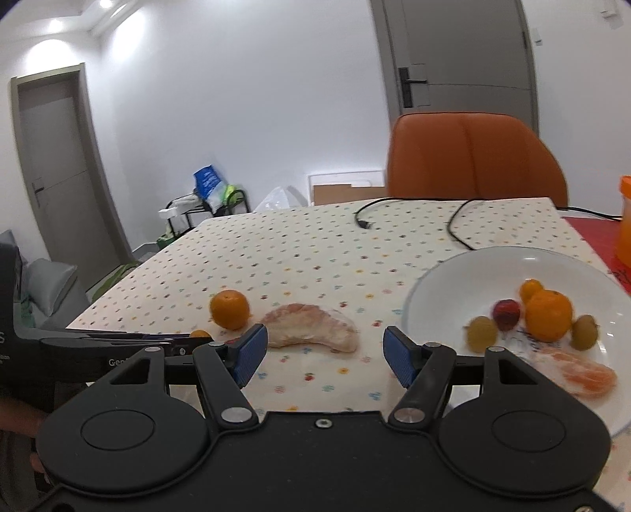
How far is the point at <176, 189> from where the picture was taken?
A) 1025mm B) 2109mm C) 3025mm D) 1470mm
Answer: B) 2109mm
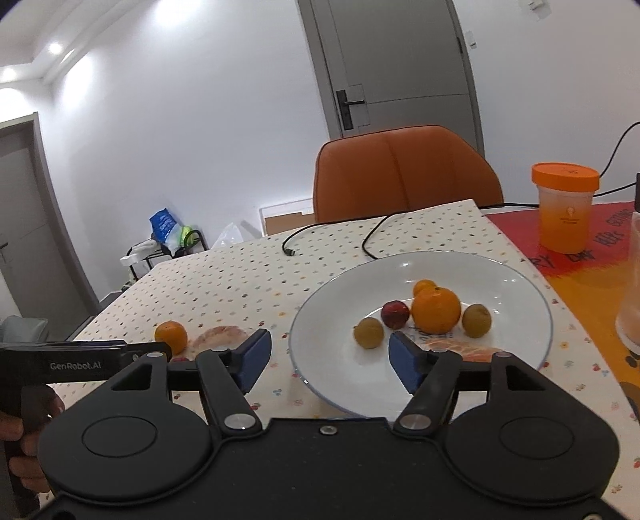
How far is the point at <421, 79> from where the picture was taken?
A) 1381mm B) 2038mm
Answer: A) 1381mm
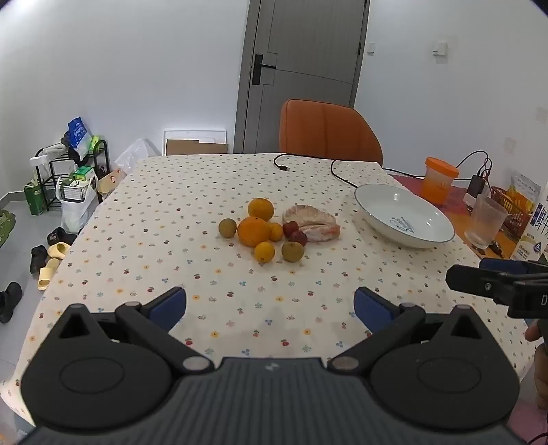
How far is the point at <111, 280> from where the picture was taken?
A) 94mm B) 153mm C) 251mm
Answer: C) 251mm
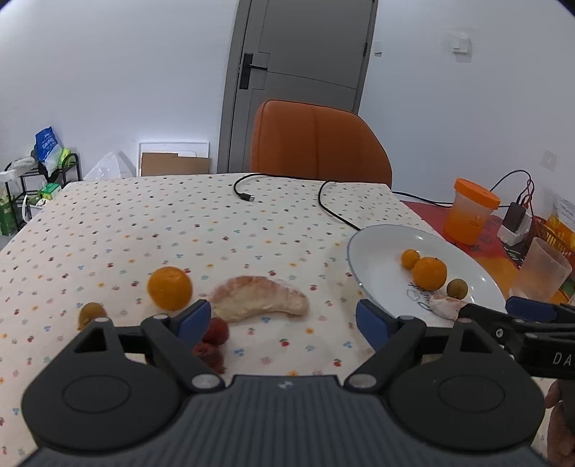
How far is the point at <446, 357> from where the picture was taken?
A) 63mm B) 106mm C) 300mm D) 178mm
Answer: A) 63mm
